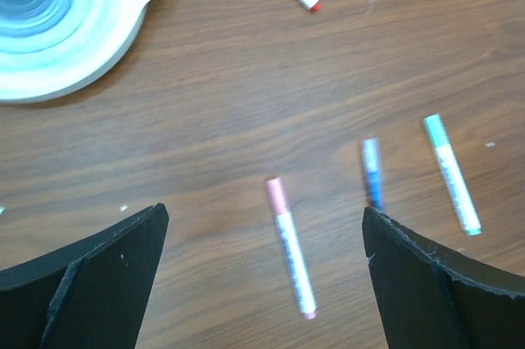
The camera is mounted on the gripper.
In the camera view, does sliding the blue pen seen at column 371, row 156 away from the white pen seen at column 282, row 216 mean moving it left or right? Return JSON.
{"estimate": "right"}
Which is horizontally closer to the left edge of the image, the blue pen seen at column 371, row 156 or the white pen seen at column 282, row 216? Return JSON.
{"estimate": "the white pen"}
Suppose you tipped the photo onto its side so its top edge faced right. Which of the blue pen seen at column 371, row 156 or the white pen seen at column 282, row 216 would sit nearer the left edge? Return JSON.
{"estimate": "the white pen"}
